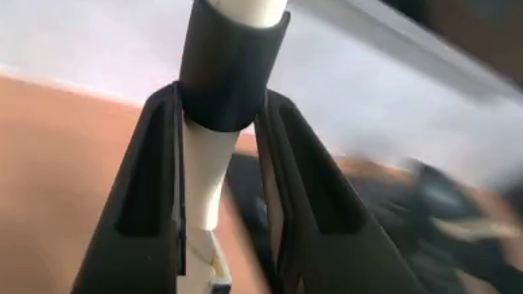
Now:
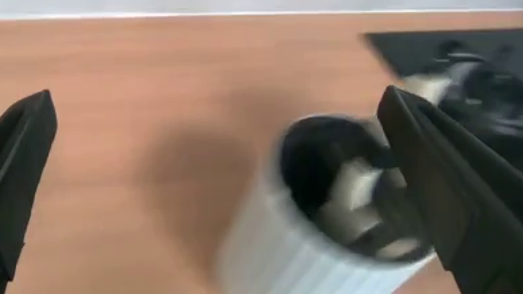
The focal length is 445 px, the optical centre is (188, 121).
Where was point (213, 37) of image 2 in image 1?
[54, 109]
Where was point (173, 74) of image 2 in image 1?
out of view
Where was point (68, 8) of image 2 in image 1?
out of view
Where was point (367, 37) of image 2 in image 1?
hidden
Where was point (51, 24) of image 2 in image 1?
out of view
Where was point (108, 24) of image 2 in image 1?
out of view
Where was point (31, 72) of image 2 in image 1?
out of view
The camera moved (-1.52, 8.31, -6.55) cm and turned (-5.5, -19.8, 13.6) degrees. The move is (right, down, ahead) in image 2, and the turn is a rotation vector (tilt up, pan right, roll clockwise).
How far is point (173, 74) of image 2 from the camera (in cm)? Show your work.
Match in image 1: out of view, so can't triangulate
Depth by eye: about 69.6 cm
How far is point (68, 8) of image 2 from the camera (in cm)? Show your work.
Match in image 1: out of view, so can't triangulate
Depth by eye: about 76.0 cm
